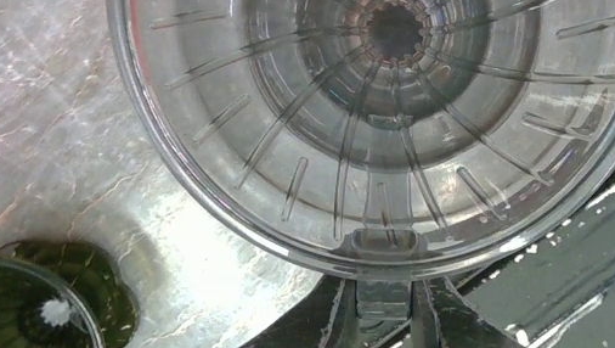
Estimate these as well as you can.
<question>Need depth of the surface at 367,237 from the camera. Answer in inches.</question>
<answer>4.9in</answer>
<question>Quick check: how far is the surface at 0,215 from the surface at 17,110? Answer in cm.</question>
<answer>6.4cm</answer>
